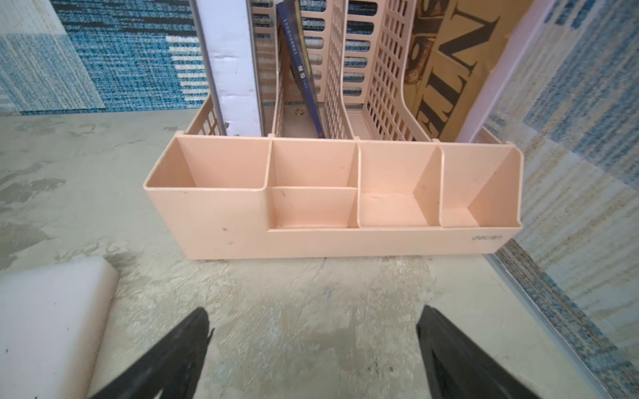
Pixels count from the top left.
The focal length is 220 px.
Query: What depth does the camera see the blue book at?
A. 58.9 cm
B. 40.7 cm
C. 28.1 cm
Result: C.
